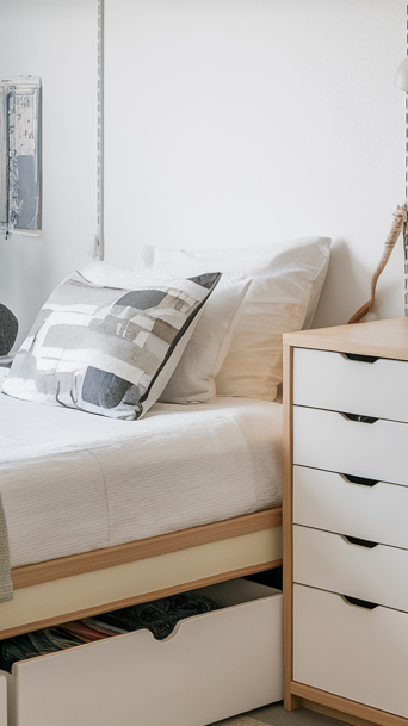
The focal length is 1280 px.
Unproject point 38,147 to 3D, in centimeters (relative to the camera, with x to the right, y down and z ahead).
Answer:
(-55, -71, 420)

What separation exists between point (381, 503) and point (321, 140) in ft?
3.64

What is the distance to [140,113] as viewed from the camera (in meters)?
3.84

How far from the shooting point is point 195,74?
3639 millimetres

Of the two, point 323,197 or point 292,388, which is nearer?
point 292,388

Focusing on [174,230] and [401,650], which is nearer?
[401,650]

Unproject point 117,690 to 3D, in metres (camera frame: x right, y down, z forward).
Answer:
(-0.17, 0.63, 2.59)

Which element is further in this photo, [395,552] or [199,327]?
[199,327]

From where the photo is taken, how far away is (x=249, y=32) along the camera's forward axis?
11.3 ft

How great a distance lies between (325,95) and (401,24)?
30 cm

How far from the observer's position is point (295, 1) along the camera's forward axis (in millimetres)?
3315

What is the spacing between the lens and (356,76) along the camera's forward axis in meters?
3.20

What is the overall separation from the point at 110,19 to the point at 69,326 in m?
1.22

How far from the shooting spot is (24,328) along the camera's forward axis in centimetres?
444

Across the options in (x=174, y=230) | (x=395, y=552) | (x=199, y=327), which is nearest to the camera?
(x=395, y=552)

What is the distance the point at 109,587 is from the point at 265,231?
4.07 ft

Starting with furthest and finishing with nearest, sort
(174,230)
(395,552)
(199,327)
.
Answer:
1. (174,230)
2. (199,327)
3. (395,552)

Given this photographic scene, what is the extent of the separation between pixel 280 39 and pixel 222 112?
0.99 feet

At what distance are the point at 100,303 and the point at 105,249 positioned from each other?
91 cm

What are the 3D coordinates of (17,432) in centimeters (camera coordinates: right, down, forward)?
(-40, 15, 282)

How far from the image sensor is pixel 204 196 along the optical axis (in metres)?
3.66

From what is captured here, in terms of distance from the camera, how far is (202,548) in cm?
275

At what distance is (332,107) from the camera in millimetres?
3267
